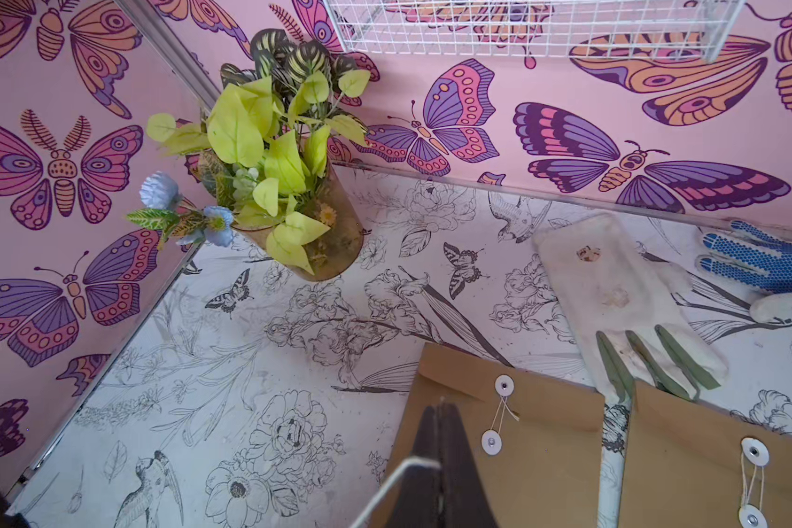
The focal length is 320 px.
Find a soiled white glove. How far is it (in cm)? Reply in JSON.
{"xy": [636, 338], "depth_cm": 41.5}
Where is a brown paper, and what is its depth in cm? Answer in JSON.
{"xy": [542, 475], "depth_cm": 36.7}
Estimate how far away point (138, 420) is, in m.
0.479
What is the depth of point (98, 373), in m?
0.551
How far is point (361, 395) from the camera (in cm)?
44.5
